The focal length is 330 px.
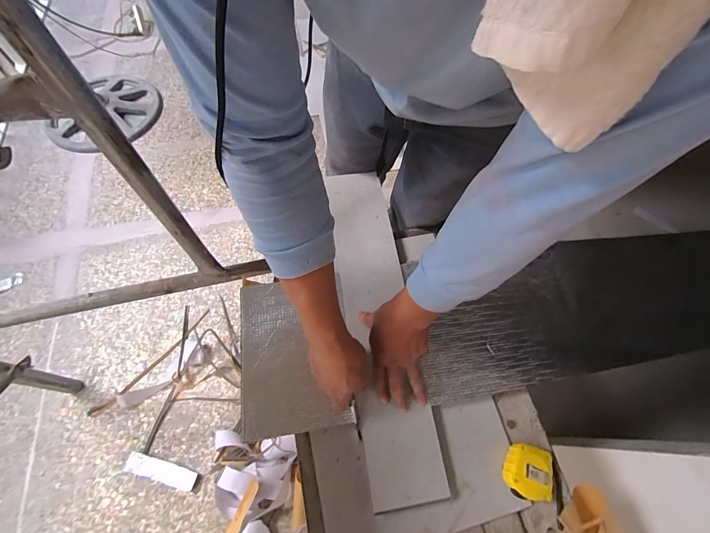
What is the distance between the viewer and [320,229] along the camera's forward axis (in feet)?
1.192

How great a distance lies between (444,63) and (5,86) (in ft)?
1.290

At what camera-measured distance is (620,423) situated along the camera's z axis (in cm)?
91.3

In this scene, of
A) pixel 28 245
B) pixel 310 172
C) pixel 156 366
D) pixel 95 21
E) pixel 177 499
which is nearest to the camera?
pixel 310 172

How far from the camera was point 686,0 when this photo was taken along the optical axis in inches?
4.84

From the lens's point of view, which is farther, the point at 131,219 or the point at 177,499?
the point at 131,219

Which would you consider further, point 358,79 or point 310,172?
point 358,79

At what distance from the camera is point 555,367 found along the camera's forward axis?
0.557 metres

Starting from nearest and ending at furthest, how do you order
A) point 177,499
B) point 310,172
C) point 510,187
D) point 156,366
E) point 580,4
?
point 580,4 → point 510,187 → point 310,172 → point 177,499 → point 156,366

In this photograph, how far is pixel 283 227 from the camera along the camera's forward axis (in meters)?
0.338

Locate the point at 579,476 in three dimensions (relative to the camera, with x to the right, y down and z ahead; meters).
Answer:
(0.464, 0.434, 0.680)

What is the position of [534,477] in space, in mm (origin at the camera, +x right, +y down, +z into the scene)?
(262, 307, 479)

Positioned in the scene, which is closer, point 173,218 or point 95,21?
point 173,218

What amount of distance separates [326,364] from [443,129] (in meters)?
0.366

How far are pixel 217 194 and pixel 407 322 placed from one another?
1.115 m

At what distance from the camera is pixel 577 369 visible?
0.572m

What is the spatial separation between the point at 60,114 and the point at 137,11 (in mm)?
1995

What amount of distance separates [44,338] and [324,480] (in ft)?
3.632

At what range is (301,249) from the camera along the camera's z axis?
0.355m

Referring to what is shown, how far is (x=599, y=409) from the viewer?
0.960 meters

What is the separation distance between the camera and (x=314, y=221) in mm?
355

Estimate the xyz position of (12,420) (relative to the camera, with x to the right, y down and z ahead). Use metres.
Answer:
(-0.994, 0.449, 0.955)

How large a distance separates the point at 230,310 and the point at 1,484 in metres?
0.734
